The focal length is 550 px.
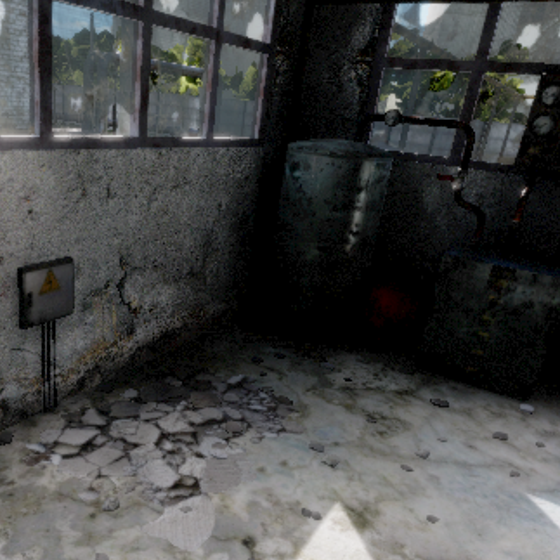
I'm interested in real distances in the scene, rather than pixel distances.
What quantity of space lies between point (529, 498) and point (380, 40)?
6219 millimetres

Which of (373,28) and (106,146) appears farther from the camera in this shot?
(373,28)

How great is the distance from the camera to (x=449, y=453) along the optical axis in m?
5.94

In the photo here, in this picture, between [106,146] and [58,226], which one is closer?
[58,226]

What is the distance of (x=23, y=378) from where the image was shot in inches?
198

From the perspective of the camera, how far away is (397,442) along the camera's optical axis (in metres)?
5.97

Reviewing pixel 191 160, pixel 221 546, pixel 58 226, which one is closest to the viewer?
pixel 221 546

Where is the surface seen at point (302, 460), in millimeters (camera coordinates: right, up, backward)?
(195, -1779, -5341)

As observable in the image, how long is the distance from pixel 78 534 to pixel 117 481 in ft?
2.34

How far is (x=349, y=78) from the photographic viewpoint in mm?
8697

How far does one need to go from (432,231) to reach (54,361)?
567 centimetres

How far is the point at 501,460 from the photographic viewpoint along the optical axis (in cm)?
598

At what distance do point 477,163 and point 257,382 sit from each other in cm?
423

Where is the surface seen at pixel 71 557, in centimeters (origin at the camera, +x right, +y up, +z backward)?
(-150, -201, -362)

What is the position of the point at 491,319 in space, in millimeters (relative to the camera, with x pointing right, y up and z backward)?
(2563, -559, -7434)

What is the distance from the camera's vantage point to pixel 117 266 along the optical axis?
5.96 m

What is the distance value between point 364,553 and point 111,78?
56804 mm

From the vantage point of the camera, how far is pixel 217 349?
759cm

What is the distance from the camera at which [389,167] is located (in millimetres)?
7927

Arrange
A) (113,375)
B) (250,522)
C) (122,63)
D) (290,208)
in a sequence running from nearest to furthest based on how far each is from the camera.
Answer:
1. (250,522)
2. (113,375)
3. (290,208)
4. (122,63)

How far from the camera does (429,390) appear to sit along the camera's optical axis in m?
7.34

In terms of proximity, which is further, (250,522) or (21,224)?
(21,224)

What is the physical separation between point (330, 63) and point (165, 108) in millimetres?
43077
